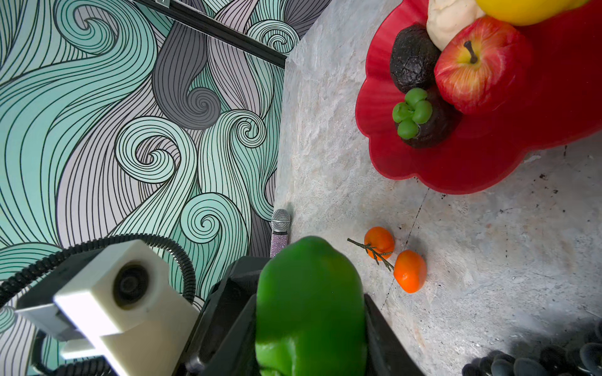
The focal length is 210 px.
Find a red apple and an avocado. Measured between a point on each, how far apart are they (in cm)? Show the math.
Red apple: pixel (483, 63), depth ≈ 16.9 cm
Avocado: pixel (414, 56), depth ≈ 23.8 cm
Difference across the image ≈ 4.9 cm
Depth difference = 23.8 - 16.9 = 6.9 cm
Distance = √(difference across the image² + depth difference²) = √(4.9² + 6.9²) = 8.5 cm
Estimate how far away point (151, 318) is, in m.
0.119
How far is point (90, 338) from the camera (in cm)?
9.4
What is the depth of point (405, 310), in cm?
27.1
